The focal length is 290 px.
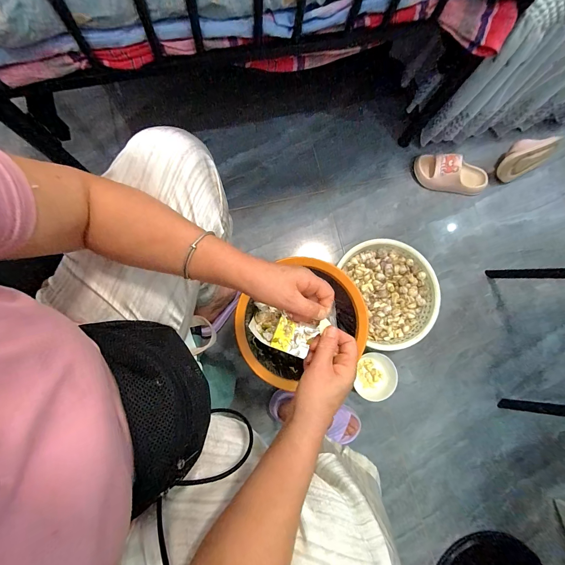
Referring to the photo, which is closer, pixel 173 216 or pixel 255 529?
pixel 255 529

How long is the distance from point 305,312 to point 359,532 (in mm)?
256

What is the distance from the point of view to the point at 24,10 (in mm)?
354

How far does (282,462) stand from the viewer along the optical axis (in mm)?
304

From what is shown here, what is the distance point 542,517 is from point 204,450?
95.6 cm

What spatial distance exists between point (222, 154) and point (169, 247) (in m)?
0.69

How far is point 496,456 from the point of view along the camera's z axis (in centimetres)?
79.0

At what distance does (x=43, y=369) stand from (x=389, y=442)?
0.83 m

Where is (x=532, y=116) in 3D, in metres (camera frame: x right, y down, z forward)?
(0.810, -0.539, 0.931)

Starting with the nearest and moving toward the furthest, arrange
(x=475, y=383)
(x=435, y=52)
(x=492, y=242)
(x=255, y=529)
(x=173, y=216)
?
(x=255, y=529) → (x=173, y=216) → (x=435, y=52) → (x=475, y=383) → (x=492, y=242)

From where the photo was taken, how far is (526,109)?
0.86 meters

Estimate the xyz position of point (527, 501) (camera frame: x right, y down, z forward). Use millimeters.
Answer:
(663, 590, 775)

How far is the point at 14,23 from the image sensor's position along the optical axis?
0.36 meters

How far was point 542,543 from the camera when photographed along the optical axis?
747 mm

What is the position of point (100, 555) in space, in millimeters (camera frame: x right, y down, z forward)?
(-131, 197, 207)

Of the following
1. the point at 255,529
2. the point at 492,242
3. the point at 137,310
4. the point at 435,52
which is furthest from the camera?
the point at 492,242

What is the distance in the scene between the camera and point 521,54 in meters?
0.62

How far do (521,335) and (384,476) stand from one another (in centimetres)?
58.4

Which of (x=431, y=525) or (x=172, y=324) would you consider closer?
(x=172, y=324)

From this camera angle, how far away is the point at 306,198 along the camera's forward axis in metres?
0.90

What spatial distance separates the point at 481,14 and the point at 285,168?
1.805 feet

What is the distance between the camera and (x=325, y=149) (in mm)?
938

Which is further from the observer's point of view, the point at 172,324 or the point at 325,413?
the point at 172,324
